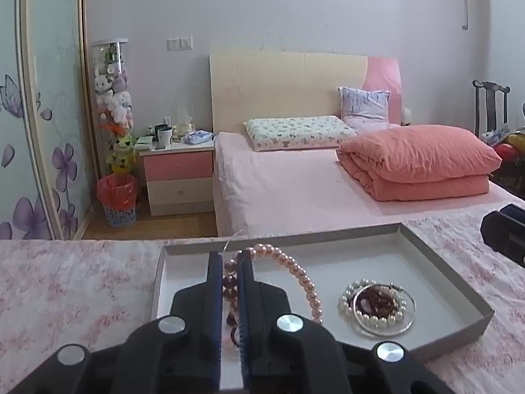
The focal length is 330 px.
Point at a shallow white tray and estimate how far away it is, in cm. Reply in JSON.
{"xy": [452, 315], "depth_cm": 27.1}
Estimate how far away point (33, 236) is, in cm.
133.2
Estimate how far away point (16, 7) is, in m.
1.11
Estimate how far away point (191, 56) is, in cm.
214.8
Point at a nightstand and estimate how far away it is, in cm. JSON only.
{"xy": [178, 172], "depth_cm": 203.4}
